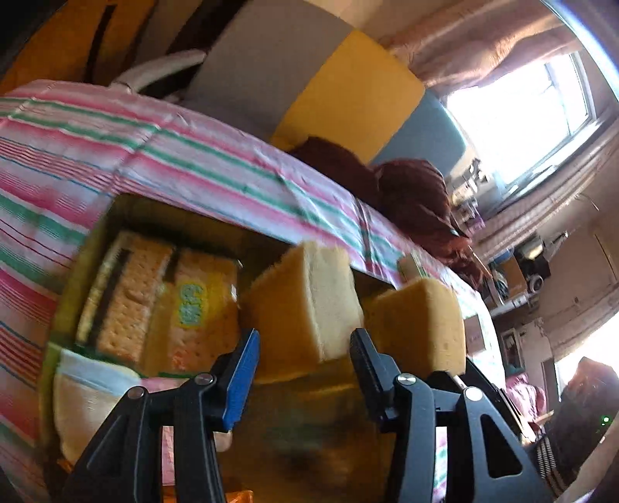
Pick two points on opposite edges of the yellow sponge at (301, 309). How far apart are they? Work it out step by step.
Physical size ≈ 7.9 cm
Edge pixels: (241, 325), (356, 295)
Size in pixels = √((356 - 241)² + (325 - 295)²) = 119 px
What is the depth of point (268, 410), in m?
0.16
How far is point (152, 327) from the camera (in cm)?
12.3
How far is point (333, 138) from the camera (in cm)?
76.2
